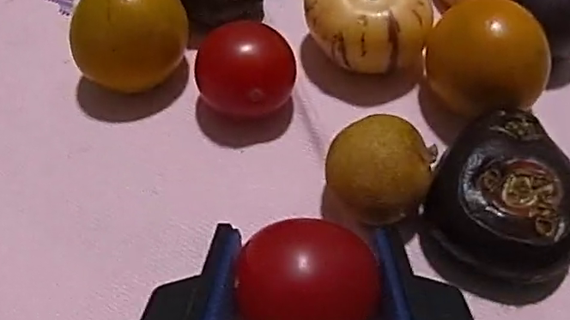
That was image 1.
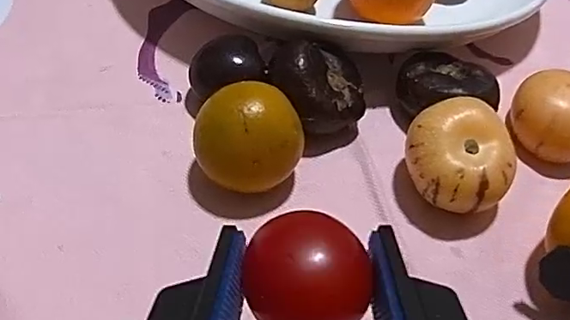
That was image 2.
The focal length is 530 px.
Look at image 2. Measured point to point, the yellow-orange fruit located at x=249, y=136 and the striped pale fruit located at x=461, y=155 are 6.9 cm apart.
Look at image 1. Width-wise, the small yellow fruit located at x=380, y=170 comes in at 2.6 cm.
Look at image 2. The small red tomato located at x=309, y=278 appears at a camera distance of 10.4 cm.
